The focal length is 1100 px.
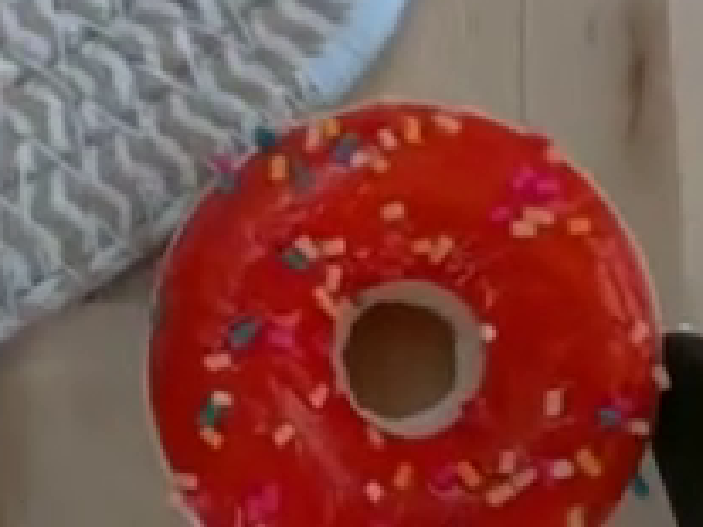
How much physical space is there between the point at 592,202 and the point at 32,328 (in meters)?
0.059

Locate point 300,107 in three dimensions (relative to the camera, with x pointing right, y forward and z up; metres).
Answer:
(-0.006, 0.118, 0.017)

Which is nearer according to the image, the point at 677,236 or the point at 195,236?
the point at 195,236

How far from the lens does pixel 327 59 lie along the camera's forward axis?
0.390 ft

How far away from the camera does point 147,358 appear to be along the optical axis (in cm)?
10.8

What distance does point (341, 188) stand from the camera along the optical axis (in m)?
0.105

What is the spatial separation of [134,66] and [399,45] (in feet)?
0.099

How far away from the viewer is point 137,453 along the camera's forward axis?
118mm

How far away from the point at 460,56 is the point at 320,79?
1.7 cm

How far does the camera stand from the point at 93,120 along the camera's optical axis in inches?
4.52

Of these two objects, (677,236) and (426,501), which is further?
(677,236)

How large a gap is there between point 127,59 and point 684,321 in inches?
2.64

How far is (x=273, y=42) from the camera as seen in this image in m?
0.118

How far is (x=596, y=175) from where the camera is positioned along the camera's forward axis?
4.96 inches

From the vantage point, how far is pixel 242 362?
10.3 cm

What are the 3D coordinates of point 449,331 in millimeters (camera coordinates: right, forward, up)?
(10, 116, -7)

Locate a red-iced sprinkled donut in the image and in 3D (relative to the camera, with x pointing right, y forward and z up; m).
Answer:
(409,365), at (0.006, 0.117, -0.010)
